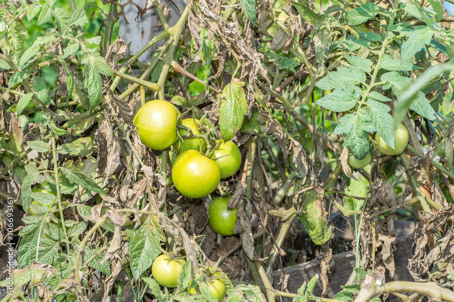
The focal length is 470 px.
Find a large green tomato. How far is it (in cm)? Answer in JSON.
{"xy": [157, 124], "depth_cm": 62.4}
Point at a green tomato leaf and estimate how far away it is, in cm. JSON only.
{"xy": [145, 245], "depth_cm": 60.4}
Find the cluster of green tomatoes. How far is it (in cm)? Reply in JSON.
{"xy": [190, 158], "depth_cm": 65.2}
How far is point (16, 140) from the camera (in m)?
0.756
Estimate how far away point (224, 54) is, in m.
0.712
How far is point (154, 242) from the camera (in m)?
0.608
